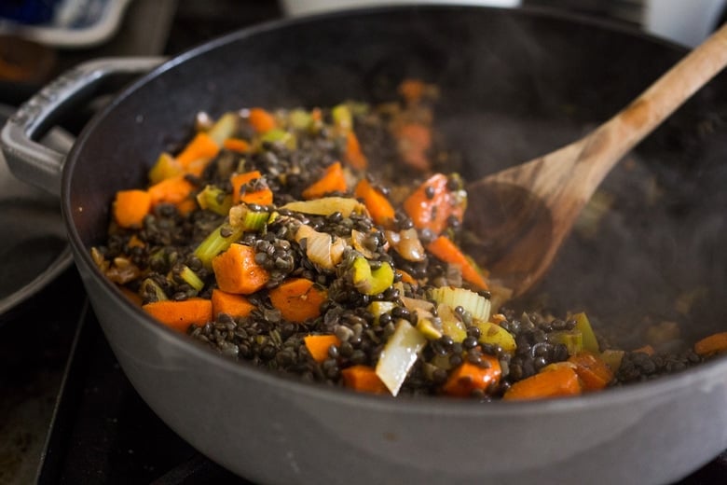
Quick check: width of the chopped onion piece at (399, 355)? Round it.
About 0.01 m, judging by the image.
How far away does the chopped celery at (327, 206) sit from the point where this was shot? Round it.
Roughly 0.38 m from the viewpoint.
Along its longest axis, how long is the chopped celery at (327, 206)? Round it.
Around 0.03 m, longest side.
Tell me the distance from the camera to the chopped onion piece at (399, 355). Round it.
Close to 0.32 m.
